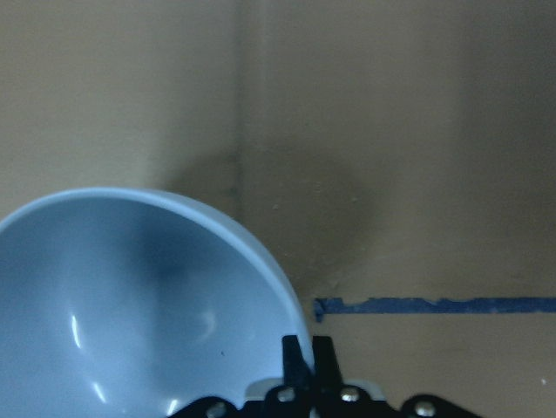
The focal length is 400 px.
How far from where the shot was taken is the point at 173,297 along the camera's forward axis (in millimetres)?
193

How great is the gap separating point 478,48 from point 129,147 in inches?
8.05

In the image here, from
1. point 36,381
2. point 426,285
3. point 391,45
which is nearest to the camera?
point 36,381

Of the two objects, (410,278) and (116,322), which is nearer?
(116,322)

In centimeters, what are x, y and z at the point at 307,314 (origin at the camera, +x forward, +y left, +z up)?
(24.7, -1.8, -6.5)

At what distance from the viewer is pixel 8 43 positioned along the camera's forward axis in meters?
0.227

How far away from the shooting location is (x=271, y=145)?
0.762ft

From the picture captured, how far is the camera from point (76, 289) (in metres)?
0.179

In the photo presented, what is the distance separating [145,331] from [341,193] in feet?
0.420

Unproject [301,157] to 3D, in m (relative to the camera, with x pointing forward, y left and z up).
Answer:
(0.233, -0.013, 0.030)

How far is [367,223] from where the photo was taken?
9.37 inches

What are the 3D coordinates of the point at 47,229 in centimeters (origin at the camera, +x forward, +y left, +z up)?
(15.5, 8.8, -0.8)

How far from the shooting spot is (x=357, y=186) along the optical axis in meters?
0.235

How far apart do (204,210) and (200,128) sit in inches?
3.07

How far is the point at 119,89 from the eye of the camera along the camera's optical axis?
9.02 inches

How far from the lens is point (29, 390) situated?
0.169 m

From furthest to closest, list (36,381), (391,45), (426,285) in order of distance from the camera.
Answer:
(426,285) > (391,45) > (36,381)

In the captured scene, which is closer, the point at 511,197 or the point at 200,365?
the point at 200,365

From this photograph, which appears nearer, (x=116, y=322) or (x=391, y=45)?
(x=116, y=322)

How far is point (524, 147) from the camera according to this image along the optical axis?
0.230 meters

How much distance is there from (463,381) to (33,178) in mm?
290

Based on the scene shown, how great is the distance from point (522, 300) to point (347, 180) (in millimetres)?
131

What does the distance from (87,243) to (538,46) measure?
253 mm
